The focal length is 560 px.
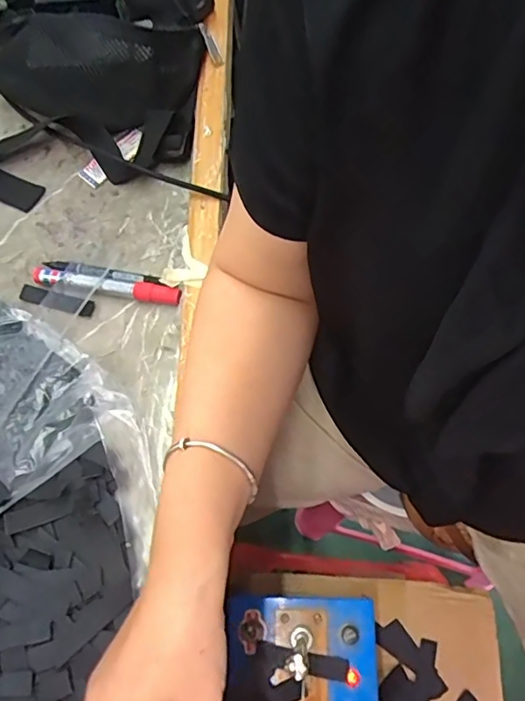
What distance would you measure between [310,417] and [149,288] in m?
0.194

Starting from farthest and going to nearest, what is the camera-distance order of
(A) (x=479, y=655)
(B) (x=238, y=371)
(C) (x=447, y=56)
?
(A) (x=479, y=655) → (B) (x=238, y=371) → (C) (x=447, y=56)

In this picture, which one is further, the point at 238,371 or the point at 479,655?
the point at 479,655

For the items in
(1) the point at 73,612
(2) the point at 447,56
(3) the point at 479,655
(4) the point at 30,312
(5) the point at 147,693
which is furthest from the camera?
(3) the point at 479,655

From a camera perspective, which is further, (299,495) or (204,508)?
(299,495)

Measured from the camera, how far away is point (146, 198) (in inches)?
20.76

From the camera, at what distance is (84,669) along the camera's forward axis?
38.5cm

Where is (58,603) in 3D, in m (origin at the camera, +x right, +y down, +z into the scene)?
(-0.142, 0.175, 0.397)

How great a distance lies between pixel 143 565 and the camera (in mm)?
408

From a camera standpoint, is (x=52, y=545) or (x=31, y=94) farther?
(x=31, y=94)

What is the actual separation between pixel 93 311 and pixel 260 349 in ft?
0.645

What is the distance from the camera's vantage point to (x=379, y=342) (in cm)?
32.9

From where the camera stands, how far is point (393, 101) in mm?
215

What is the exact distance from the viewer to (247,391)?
35.7 cm

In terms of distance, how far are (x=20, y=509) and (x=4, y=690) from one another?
11.3 centimetres

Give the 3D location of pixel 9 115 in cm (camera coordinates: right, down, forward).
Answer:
(-26.9, -24.9, 58.1)

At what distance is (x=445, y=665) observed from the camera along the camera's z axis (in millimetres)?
537

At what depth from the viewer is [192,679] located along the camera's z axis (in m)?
0.291

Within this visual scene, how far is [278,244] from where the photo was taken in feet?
1.083

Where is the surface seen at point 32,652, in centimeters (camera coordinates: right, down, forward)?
(-15.3, 20.1, 38.4)

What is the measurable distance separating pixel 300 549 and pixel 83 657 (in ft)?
2.176

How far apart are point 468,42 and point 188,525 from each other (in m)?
0.267

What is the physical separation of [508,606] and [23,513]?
452mm
